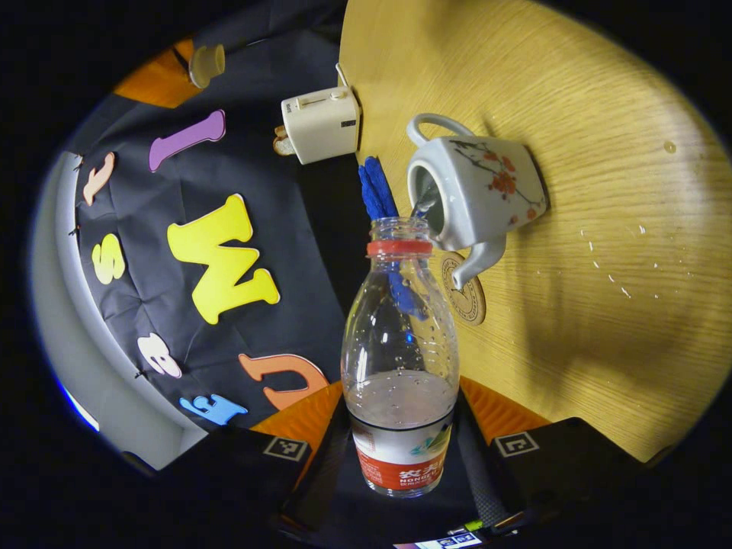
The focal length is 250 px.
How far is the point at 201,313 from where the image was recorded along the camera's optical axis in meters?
0.605

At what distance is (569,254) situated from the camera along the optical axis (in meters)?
0.099

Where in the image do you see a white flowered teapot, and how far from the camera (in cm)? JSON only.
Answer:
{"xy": [481, 191], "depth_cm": 9.1}

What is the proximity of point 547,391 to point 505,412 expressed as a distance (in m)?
0.117

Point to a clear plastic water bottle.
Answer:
(399,358)

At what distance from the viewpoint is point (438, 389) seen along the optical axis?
0.292 ft

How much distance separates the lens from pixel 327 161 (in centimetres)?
55.6

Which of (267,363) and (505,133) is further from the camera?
(267,363)

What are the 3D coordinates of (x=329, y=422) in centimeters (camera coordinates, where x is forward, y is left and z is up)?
(8.8, 1.9, -7.2)

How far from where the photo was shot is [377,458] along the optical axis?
0.291 feet

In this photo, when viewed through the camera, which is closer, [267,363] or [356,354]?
[356,354]

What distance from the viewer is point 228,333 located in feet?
2.073

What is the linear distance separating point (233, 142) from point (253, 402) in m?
0.937

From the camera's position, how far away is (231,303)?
60.3cm

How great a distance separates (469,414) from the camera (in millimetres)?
84

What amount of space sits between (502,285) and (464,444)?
148 millimetres

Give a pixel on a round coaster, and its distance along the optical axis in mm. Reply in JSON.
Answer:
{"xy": [470, 301], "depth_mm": 240}

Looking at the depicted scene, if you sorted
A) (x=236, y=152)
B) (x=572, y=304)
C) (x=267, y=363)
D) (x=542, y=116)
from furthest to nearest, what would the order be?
1. (x=267, y=363)
2. (x=236, y=152)
3. (x=572, y=304)
4. (x=542, y=116)

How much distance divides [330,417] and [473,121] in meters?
0.222

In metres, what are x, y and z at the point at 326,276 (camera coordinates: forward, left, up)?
(0.598, 0.098, -0.005)
